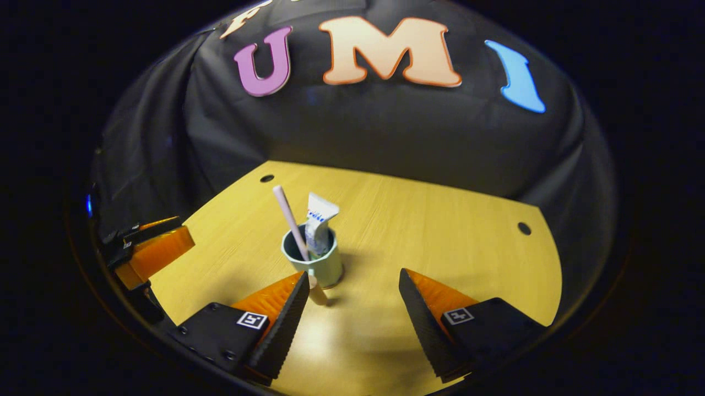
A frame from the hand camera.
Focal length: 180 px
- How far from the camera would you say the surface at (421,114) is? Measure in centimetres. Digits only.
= 40
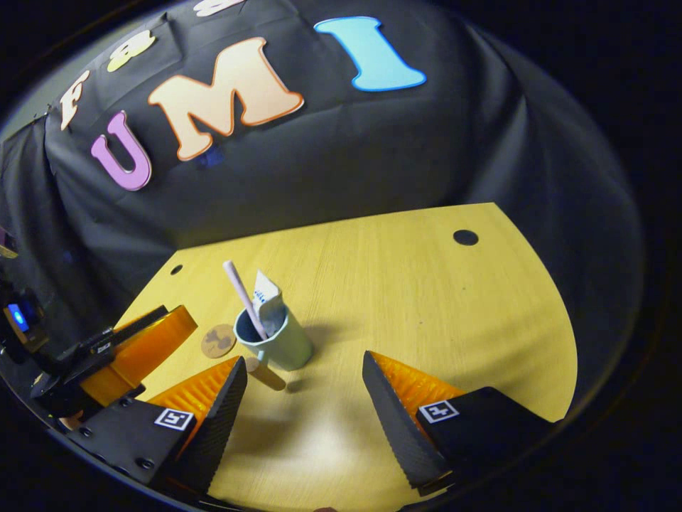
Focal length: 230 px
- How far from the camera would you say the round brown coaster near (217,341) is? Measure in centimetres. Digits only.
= 33
